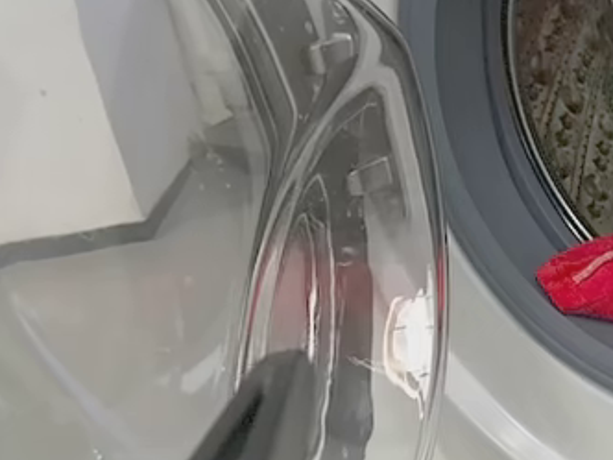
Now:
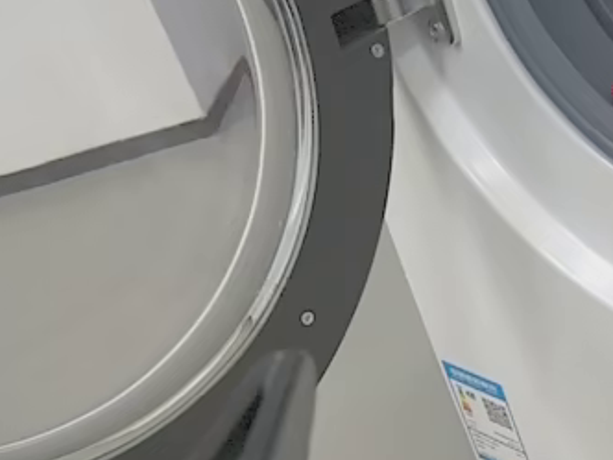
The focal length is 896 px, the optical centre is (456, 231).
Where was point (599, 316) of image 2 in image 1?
out of view
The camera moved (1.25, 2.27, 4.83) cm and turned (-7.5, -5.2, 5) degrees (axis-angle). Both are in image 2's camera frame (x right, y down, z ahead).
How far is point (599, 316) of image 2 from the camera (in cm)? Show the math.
In image 1: out of view, so can't triangulate
Estimated depth ≈ 51.9 cm
